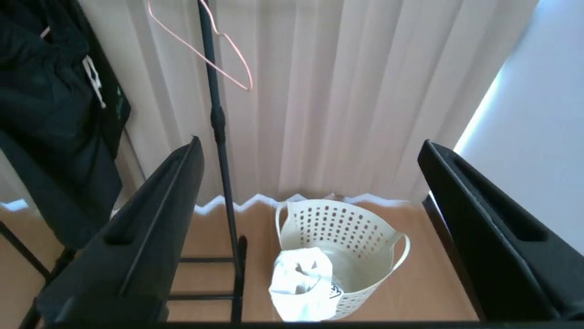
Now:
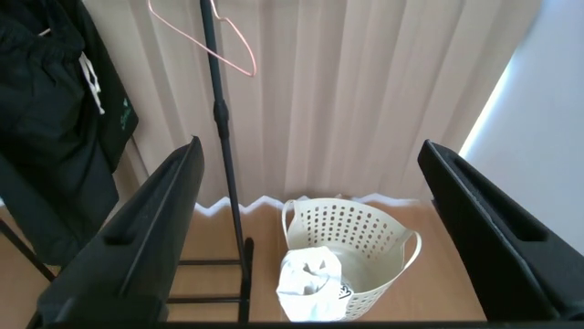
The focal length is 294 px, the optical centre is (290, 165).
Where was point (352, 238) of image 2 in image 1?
[344, 238]
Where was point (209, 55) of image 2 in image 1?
[207, 64]
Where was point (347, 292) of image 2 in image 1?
[337, 292]
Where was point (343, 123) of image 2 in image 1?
[337, 126]
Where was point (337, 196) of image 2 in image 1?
[330, 196]
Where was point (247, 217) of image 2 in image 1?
[241, 215]
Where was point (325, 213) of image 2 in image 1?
[317, 213]
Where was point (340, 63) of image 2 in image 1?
[336, 68]
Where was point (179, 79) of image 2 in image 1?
[176, 79]
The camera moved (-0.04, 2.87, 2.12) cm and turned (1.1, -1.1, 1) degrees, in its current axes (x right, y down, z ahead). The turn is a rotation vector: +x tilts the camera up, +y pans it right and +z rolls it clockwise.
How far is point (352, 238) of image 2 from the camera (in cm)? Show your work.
Same point in image 1: (344, 238)
Lens distortion: small
With the camera's turn undone = (344, 238) rotated by (-1.1, 1.1, -1) degrees = (351, 243)
Shift in y = 243 − 238 = 5 px, too small to triangulate
Depth by eye ≈ 127.8 cm
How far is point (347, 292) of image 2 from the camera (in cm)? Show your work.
Same point in image 1: (337, 292)
Lens distortion: small
With the camera's turn undone = (337, 292) rotated by (-1.1, 1.1, -1) degrees = (346, 298)
Shift in y = 298 − 292 = 6 px, too small to triangulate
Depth by eye ≈ 87.2 cm
